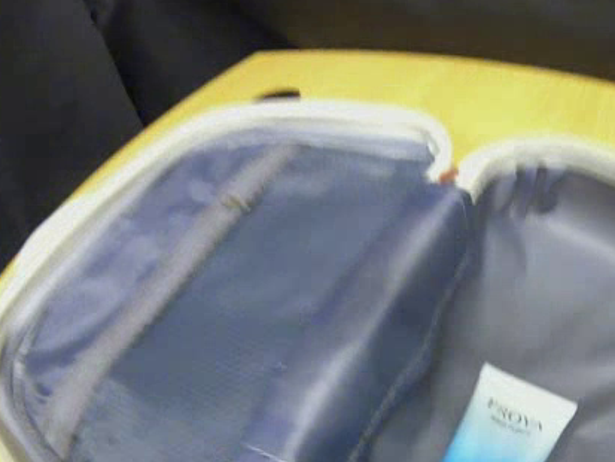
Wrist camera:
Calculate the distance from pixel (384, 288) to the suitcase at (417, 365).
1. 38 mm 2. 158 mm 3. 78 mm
1

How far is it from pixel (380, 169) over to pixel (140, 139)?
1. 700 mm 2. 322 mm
2

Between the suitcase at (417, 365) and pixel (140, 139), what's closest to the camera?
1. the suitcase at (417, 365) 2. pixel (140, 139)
1

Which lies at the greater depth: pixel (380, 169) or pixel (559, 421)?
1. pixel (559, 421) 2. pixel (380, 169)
2

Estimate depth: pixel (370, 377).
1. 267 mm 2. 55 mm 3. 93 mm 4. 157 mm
4

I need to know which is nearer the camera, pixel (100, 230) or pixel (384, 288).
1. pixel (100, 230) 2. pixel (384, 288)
2

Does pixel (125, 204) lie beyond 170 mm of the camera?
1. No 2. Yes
2

